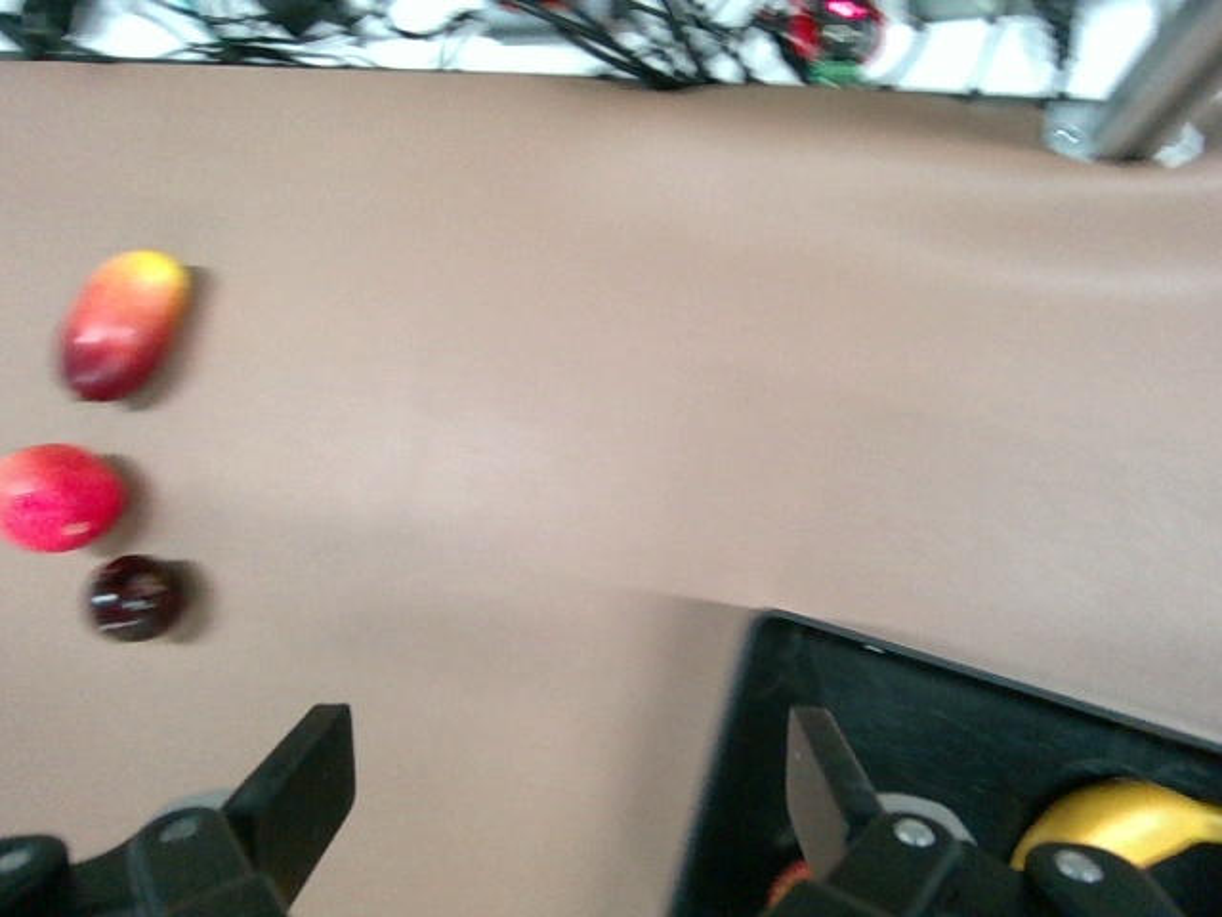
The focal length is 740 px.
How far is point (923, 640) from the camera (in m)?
0.442
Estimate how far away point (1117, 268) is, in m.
0.441
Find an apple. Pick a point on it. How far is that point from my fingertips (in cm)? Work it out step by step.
Where the fingertips would meet: pixel (570, 746), depth: about 16.4 cm
Apple: pixel (62, 495), depth: about 50.7 cm
Ahead = object depth - fingertip depth = 50.7 - 16.4 = 34.3 cm
Right of the fingertips: about -37.4 cm
Down from the fingertips: about -4.2 cm
Distance = sqrt(ahead^2 + right^2 + down^2) = sqrt(34.3^2 + (-37.4)^2 + (-4.2)^2) = 50.9 cm
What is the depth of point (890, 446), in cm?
45.7
